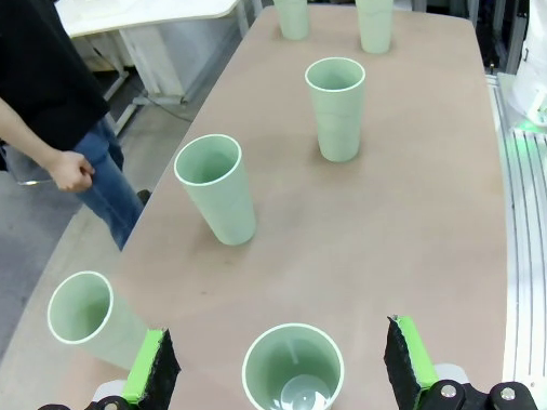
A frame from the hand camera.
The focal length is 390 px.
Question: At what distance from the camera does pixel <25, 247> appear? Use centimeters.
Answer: 192.8 cm.

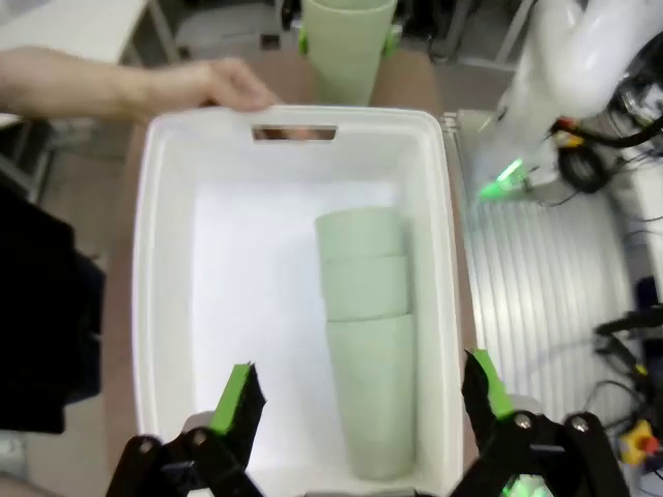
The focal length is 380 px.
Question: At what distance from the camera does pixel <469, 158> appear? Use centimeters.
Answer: 78.5 cm.

